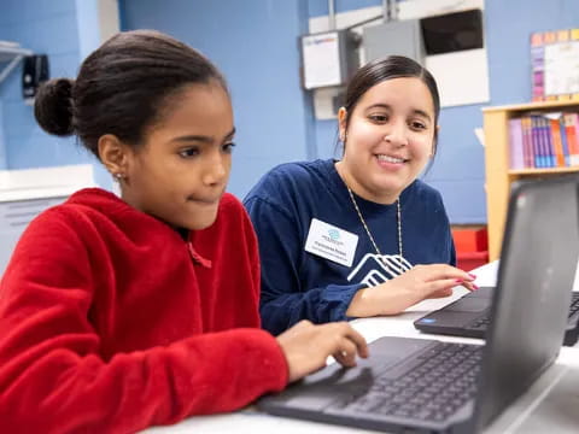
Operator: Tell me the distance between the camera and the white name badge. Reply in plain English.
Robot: Looks like 1.71 meters.
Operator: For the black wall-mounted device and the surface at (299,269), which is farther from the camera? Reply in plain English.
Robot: The black wall-mounted device lies farther out.
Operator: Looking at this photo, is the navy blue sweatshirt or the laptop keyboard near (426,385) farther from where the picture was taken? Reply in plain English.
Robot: The navy blue sweatshirt is more distant.
